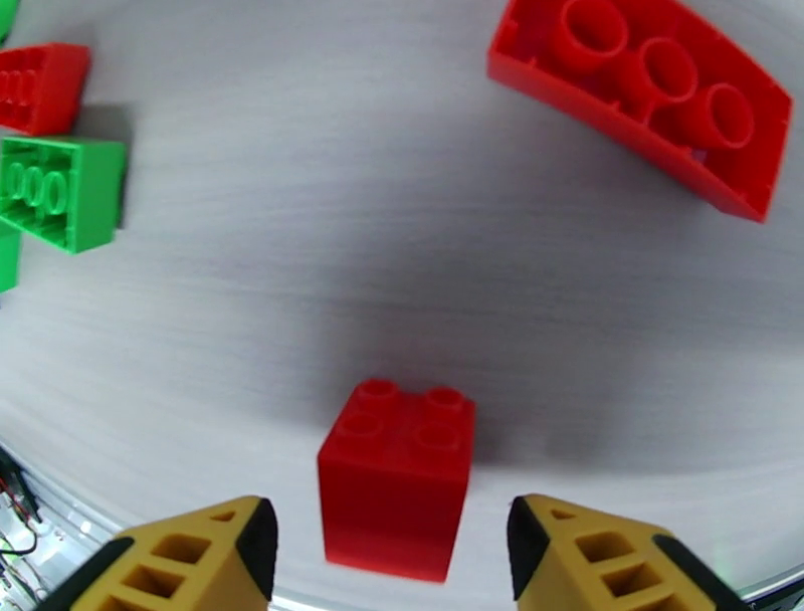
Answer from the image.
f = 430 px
**Question:** If this photo were flipped top-to-bottom, which side of the small red studded plastic brick located at [395, 456] would the longer red lego located at [637, 68] be on: right or left?
**Answer:** Right.

**Question:** Pulled directly away from the camera, would the small red studded plastic brick located at [395, 456] lead the way ahead of the longer red lego located at [637, 68]?
**Answer:** Yes.

**Question:** With one ping from a sonar on the camera, would it pick up the echo off the longer red lego located at [637, 68] before the one off the small red studded plastic brick located at [395, 456]?
**Answer:** Yes.

**Question:** When the wrist drifts right in the image from above the longer red lego located at [637, 68], is it going away from or toward the small red studded plastic brick located at [395, 456]?
**Answer:** Away from.

